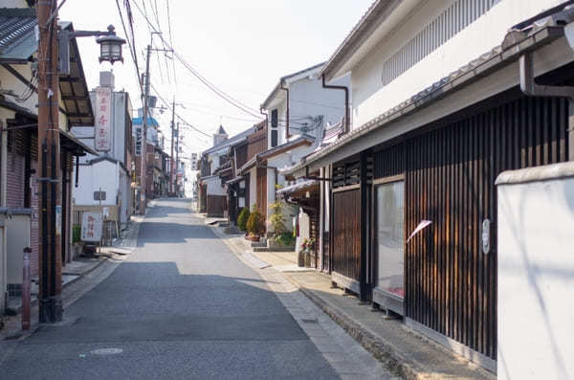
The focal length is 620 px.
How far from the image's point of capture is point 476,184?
24.3 ft

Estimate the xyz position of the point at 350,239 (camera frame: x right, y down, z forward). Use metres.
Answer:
(1.43, 1.12, 13.95)

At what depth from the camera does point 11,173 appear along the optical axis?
14.6m

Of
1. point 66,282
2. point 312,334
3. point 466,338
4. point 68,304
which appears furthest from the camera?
point 66,282

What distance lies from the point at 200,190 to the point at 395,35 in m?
55.1

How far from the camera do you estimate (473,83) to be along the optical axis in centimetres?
632

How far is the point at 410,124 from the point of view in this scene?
8617 mm

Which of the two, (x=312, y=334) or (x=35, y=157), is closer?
(x=312, y=334)

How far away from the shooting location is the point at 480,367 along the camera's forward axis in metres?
7.06

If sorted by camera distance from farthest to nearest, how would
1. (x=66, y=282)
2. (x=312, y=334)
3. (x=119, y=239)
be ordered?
(x=119, y=239)
(x=66, y=282)
(x=312, y=334)

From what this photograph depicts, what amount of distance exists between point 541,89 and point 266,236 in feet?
89.2

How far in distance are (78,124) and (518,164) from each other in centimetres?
1931

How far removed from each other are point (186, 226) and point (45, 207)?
1247 inches

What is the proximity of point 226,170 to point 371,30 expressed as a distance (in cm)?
3577

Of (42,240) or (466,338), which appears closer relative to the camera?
(466,338)

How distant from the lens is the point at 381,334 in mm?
9344

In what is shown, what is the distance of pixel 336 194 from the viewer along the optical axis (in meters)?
15.7

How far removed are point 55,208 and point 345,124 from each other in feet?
28.7

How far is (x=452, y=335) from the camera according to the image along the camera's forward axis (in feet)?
26.2

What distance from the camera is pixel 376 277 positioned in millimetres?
12133

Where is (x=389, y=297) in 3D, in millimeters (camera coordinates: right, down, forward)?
(1789, 1864, 10797)

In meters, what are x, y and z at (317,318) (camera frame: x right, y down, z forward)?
(0.58, 2.47, 11.97)

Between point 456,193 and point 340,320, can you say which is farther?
point 340,320
